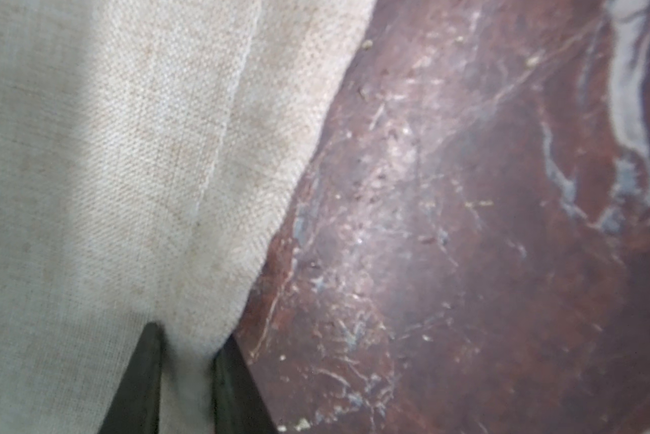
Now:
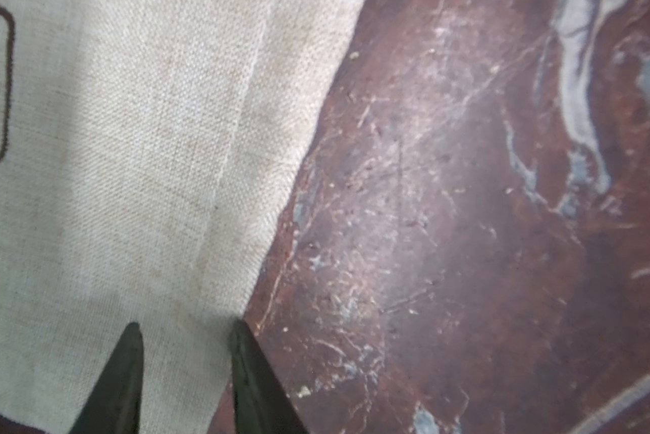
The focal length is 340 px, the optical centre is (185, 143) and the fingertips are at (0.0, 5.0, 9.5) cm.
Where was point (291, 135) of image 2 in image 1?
[288, 144]
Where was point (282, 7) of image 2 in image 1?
out of view
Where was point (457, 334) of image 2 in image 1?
[477, 363]
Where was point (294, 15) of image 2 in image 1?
out of view
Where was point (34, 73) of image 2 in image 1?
out of view
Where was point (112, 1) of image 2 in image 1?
out of view
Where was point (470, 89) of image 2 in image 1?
[502, 85]
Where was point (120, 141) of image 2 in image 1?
[91, 145]
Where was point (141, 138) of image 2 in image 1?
[116, 140]
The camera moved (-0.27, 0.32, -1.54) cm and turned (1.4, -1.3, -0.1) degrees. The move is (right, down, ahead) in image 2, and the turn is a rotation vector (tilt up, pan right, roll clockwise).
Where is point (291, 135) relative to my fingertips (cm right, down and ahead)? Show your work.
Match in image 1: (288, 144)
Lens distortion: small, but non-square pixels can throw off triangulation
Depth ≈ 9.6 cm
Right of the camera = (x - centre x) · depth / focal length = (291 - 185) · 9.6 / 340 = 3.0 cm
Down from the camera = (y - centre y) · depth / focal length = (135 - 143) · 9.6 / 340 = -0.2 cm
Offset = (right, down, depth) - fingertips = (3.0, -0.2, 9.6) - (0.0, 5.0, 9.5) = (3.0, -5.2, 0.1) cm
Between the fingers? no
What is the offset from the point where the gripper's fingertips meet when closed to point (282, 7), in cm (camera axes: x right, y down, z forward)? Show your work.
Match in image 1: out of view, so can't triangulate
Depth ≈ 8.9 cm
Right of the camera ≈ 2.5 cm
Down from the camera ≈ -3.3 cm
Offset = (right, down, depth) - fingertips = (2.5, -3.3, 8.9) - (0.0, 5.0, 9.5) = (2.5, -8.3, -0.6) cm
Between the fingers? no
